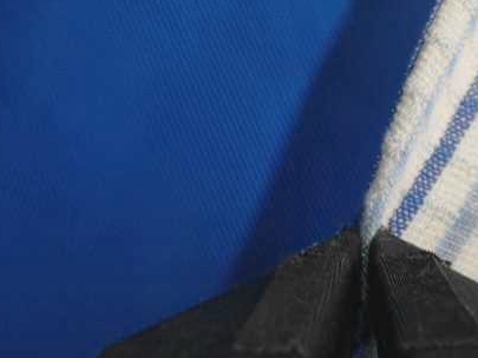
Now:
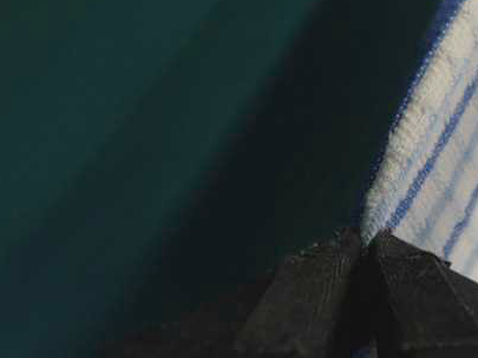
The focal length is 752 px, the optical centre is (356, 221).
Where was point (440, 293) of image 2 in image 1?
on the gripper
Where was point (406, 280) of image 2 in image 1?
on the gripper
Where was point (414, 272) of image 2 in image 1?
on the gripper
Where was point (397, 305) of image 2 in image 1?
on the gripper
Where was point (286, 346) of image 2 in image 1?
on the gripper
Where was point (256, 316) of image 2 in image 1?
on the gripper
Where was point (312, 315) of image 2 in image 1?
on the gripper
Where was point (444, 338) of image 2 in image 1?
on the gripper
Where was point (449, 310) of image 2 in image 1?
on the gripper
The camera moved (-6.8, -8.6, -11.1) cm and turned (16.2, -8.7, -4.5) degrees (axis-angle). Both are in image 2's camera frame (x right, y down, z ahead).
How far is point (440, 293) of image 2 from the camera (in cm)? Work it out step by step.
Same point in image 1: it moves with the camera, so can't triangulate
Estimated depth ≈ 11.5 cm
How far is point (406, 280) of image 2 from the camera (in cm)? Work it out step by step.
Same point in image 1: it moves with the camera, so can't triangulate
Estimated depth ≈ 12.3 cm
